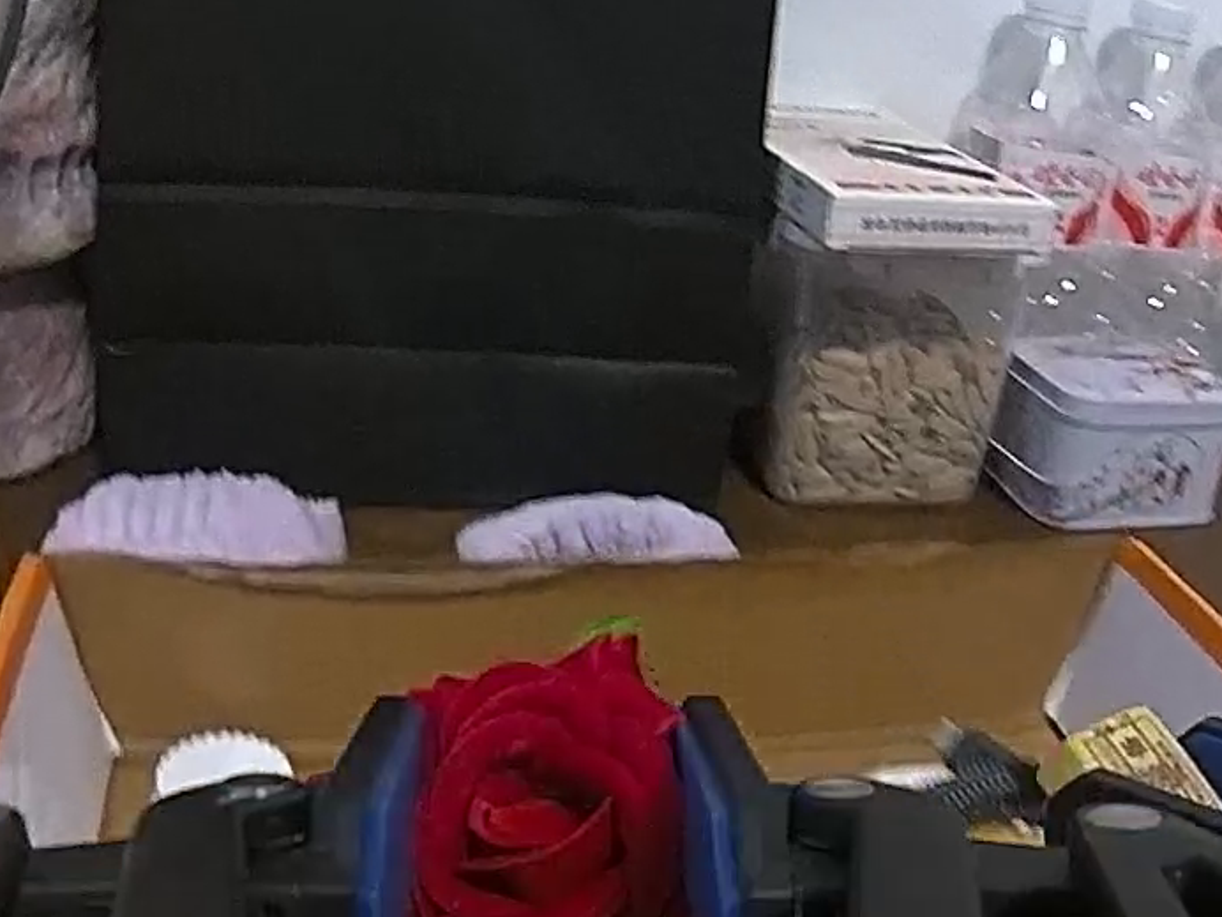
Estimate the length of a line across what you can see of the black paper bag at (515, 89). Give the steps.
Physical size ≈ 24.9 cm
Edges: (100, 59), (762, 107)
Size in pixels = √((762 - 100)² + (107 - 59)²) = 664 px
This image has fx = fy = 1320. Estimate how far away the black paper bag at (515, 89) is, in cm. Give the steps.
Distance = focal length · physical size / size in pixels = 1320 · 24.9 / 664 = 49.5 cm
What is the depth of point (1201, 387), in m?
0.547
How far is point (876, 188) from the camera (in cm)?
45.9
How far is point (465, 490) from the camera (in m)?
0.530
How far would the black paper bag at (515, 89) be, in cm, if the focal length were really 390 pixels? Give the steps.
Distance = focal length · physical size / size in pixels = 390 · 24.9 / 664 = 14.6 cm
